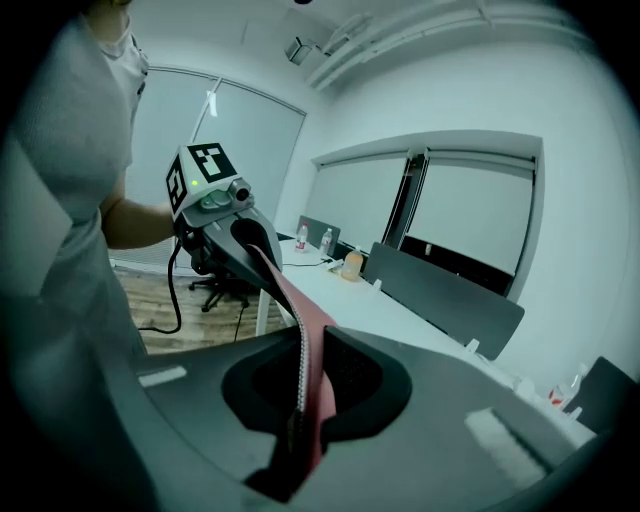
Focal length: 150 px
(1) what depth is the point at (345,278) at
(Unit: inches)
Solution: 32.9 in
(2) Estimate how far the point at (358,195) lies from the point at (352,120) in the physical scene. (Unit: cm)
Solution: 83.9 cm
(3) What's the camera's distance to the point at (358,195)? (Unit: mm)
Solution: 1279 mm
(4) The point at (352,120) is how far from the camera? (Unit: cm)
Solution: 123.5 cm
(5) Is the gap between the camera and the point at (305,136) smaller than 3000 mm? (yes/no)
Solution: Yes
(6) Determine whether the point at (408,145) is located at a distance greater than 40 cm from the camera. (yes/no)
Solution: Yes
